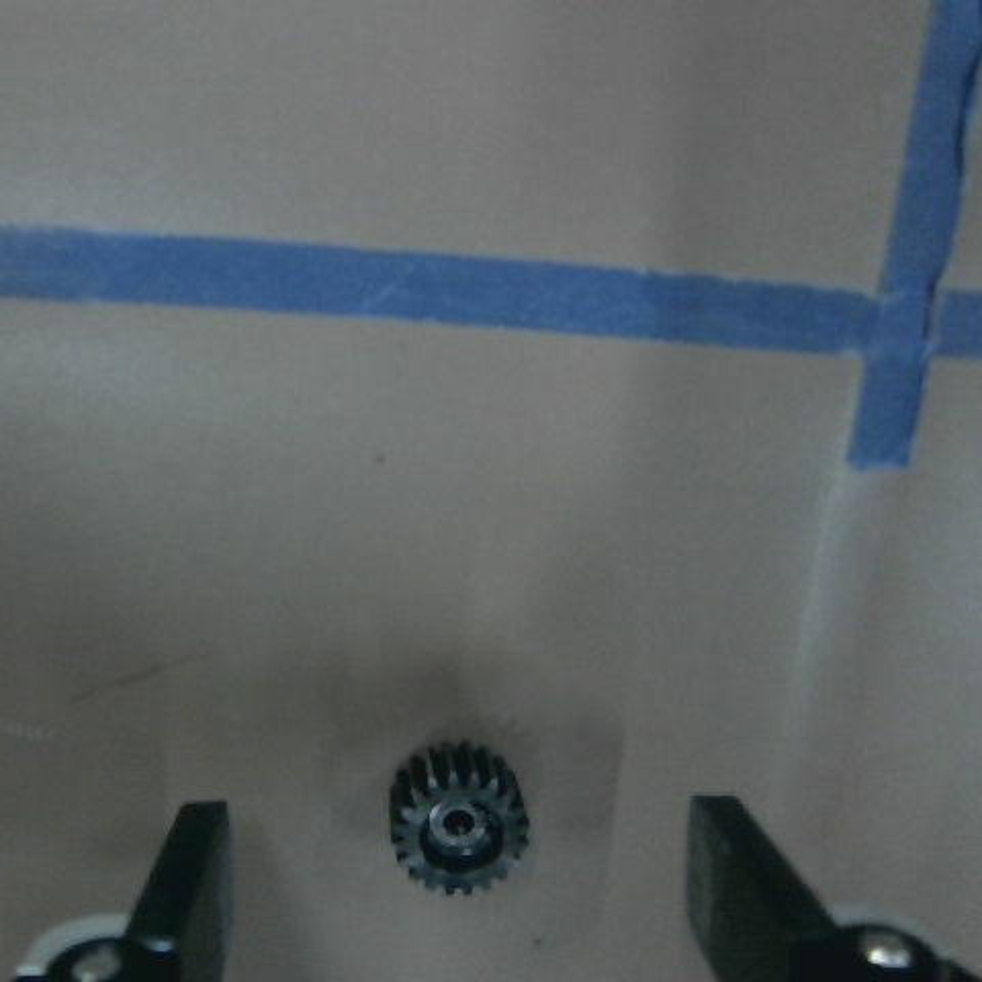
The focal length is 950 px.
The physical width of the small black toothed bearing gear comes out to 2cm.
